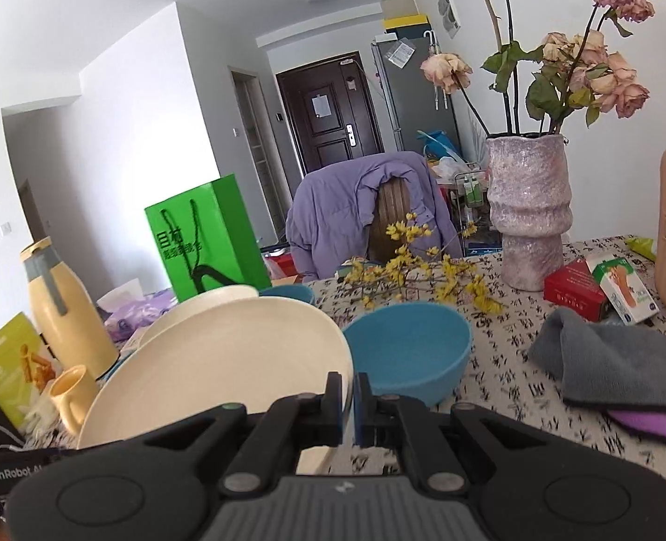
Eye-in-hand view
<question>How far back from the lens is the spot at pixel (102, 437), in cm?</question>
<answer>Around 15.6 centimeters.</answer>
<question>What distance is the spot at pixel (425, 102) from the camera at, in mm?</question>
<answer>Close to 2636 millimeters.</answer>
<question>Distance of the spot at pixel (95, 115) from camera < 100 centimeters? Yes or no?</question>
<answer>no</answer>
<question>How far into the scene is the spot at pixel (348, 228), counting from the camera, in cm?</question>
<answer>Roughly 118.5 centimeters from the viewpoint.</answer>
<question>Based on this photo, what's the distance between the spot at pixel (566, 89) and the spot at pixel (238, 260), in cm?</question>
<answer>They're about 57.8 centimeters apart.</answer>
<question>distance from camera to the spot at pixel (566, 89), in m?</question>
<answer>Looks like 0.330 meters.</answer>
